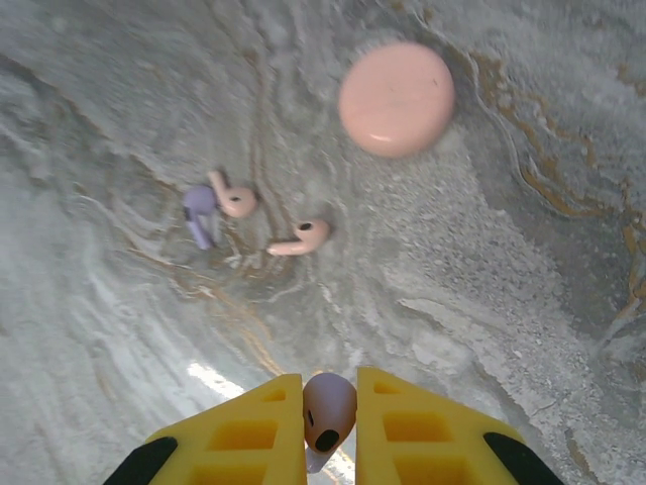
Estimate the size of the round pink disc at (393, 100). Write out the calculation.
True size ~ 4.8 cm
Endpoints: (340, 114), (453, 86)
Apparent size = sqrt((453 - 340)**2 + (114 - 86)**2) = 116 px
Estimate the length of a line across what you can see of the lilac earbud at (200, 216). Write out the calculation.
True size ~ 3.2 cm
Endpoints: (200, 186), (200, 248)
Apparent size = 248 - 186 = 62 px
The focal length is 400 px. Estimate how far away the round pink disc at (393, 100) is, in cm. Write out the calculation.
Depth = focal length * true size / apparent size = 400 * 4.8 / 116 = 16.6 cm
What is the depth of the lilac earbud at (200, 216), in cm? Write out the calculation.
Depth = focal length * true size / apparent size = 400 * 3.2 / 62 = 20.6 cm
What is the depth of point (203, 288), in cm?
20.8
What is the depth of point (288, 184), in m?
0.197
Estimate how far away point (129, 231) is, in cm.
22.6
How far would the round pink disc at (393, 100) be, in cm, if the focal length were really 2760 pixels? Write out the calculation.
Depth = focal length * true size / apparent size = 2760 * 4.8 / 116 = 114.2 cm
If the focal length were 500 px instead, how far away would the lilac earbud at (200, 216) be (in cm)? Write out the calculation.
Depth = focal length * true size / apparent size = 500 * 3.2 / 62 = 25.8 cm
